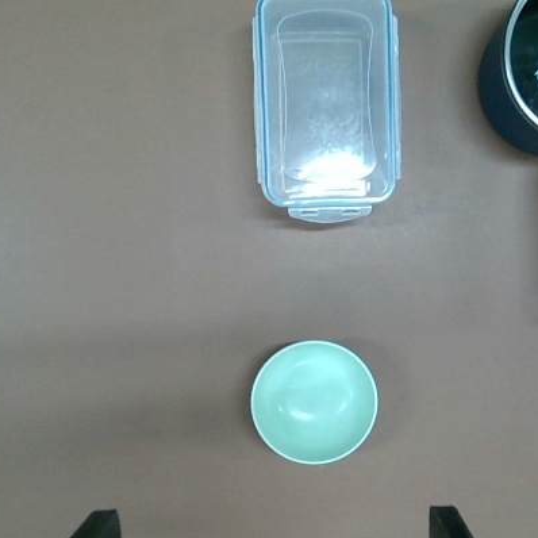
To pick up the green bowl @ (x=314, y=402), how wide is it across? Give it in cm.
Looks like 13.6 cm.
